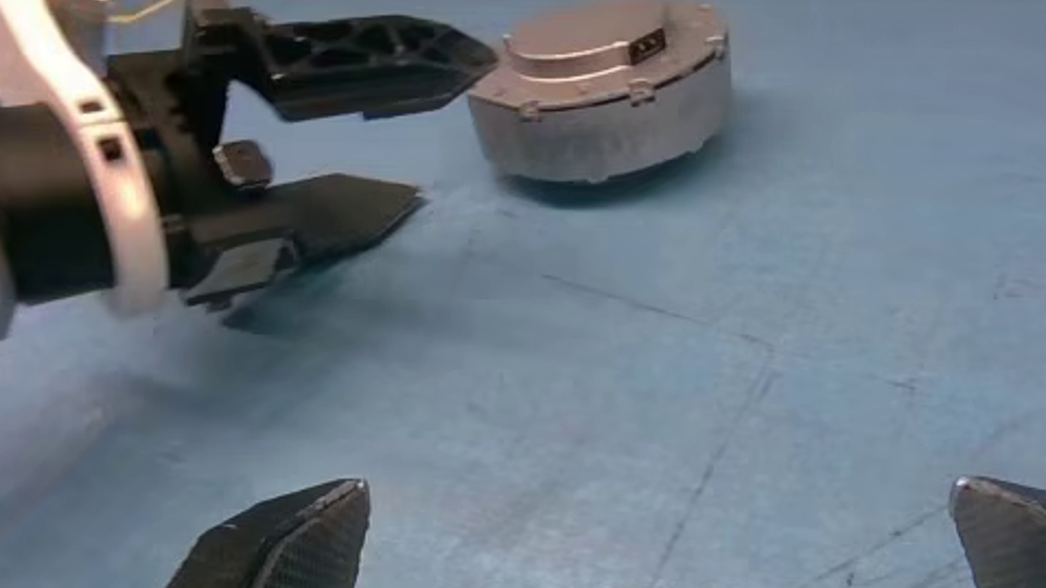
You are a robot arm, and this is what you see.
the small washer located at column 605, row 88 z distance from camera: 29 cm
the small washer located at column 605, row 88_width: 9 cm
